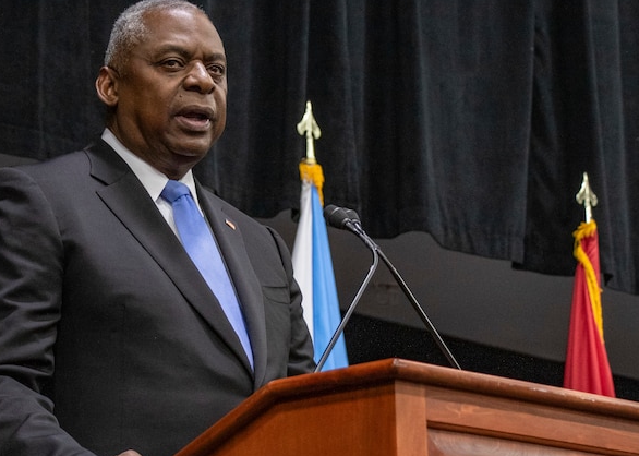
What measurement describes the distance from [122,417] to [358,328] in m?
3.45

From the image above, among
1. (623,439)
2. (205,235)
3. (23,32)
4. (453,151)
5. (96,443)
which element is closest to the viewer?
(623,439)

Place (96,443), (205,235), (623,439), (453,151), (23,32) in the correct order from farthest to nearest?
(453,151) > (23,32) > (205,235) > (96,443) > (623,439)

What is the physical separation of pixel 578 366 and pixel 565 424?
9.46ft

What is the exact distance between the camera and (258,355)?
1701 millimetres

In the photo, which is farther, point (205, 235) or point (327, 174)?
point (327, 174)

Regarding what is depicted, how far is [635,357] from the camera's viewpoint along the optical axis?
5.73 meters

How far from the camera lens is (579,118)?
4.29 m

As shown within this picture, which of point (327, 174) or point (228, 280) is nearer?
point (228, 280)

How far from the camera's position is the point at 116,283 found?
1632 mm

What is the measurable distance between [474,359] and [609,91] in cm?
156

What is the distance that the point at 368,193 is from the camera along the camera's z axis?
394 centimetres

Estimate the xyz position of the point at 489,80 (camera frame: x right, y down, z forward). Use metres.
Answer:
(0.58, -0.50, 4.20)

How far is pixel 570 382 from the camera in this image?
13.3ft

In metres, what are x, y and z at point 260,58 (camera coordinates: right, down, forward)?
(-0.18, -0.53, 3.79)

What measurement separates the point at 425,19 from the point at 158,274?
2637 mm

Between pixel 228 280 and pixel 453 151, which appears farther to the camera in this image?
pixel 453 151

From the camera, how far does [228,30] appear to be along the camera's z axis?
12.2 ft

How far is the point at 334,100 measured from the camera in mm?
3808

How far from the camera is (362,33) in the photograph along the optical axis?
402 cm

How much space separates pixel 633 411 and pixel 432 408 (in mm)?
288

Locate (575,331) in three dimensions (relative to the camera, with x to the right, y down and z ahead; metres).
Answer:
(0.86, 0.35, 4.14)

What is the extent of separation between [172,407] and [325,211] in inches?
21.0
